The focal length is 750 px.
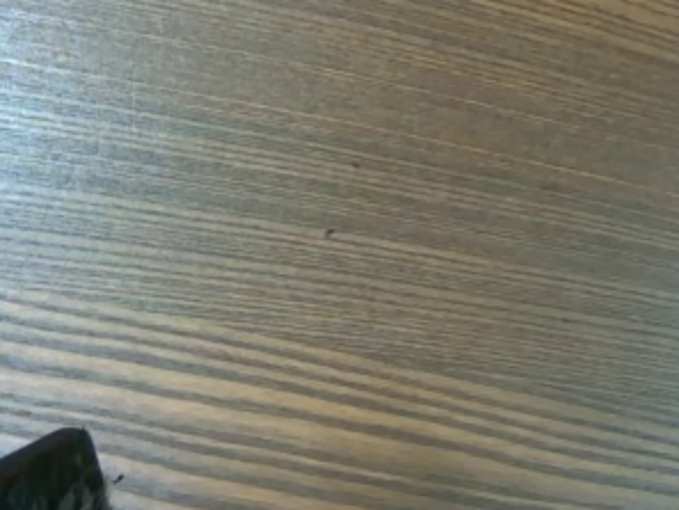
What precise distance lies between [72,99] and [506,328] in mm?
149

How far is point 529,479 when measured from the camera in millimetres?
241

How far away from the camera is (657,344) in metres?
0.241

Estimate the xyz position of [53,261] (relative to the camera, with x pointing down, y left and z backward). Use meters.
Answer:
(0.002, 0.081, -0.232)

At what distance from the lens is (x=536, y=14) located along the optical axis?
0.236 m

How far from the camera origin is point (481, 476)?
24.0 centimetres

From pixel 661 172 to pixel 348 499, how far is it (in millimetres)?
149

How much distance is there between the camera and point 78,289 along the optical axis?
0.233 m

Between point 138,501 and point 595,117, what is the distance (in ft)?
0.612

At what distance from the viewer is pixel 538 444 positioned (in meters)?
0.240

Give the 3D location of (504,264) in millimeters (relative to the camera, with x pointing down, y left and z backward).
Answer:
(3, -54, -238)

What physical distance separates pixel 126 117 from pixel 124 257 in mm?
41

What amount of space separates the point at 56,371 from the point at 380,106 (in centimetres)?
12.4

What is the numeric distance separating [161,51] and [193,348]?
9.0cm

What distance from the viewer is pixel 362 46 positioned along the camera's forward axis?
0.234 meters

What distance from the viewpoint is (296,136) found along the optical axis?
234 mm

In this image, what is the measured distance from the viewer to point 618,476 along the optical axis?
242 mm

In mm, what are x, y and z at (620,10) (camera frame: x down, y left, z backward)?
(-83, -95, -237)
